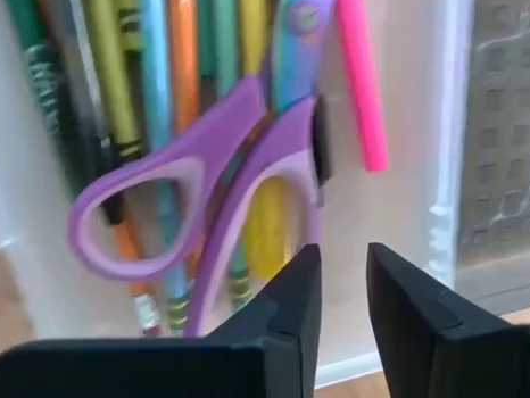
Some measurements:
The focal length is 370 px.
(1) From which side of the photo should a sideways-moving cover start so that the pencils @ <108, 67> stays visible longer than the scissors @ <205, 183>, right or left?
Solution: right
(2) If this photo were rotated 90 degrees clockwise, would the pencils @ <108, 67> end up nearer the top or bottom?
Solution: top
